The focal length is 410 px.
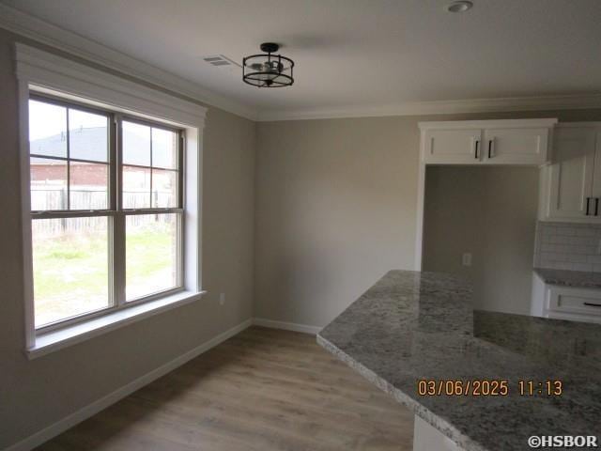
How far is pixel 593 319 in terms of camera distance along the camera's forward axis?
3219mm

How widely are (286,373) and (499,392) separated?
283 cm

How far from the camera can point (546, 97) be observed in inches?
144

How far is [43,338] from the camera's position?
2529 millimetres

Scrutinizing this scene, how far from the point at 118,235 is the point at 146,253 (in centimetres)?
38

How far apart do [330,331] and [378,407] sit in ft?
6.48

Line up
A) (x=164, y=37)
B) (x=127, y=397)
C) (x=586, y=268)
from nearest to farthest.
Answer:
1. (x=164, y=37)
2. (x=127, y=397)
3. (x=586, y=268)

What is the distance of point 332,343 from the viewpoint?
1.27 meters

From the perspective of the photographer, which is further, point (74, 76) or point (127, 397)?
point (127, 397)

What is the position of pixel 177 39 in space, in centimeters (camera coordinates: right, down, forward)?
(-75, -114, 251)

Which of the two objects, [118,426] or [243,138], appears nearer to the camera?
[118,426]

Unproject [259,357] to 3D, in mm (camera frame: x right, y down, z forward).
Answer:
(-392, 1265, 3922)

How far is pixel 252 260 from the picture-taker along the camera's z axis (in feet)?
15.9

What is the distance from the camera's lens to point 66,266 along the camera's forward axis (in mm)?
2742

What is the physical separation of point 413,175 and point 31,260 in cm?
331

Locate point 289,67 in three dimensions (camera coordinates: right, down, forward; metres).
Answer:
(-0.08, -1.13, 2.93)

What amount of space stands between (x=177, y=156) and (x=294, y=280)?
1.91 metres

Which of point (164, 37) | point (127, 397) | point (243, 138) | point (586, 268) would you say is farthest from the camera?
point (243, 138)

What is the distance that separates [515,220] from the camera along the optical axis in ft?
13.1

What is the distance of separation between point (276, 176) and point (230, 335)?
73.1 inches

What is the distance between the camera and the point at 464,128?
3.60 m

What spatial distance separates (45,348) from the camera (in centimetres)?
243

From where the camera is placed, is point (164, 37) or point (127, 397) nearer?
point (164, 37)
